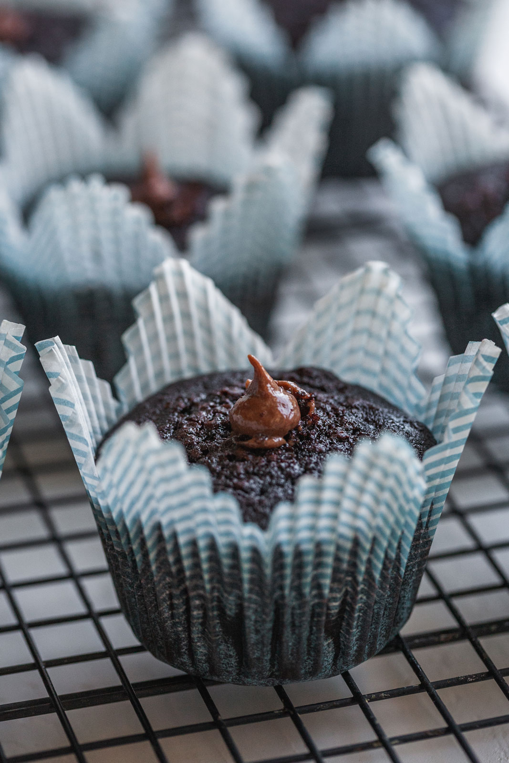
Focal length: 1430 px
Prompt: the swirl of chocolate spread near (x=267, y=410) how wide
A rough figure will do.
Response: Approx. 14 mm.

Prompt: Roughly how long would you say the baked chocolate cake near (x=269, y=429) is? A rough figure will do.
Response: Approx. 66 mm.

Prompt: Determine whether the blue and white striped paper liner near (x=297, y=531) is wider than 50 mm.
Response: Yep.

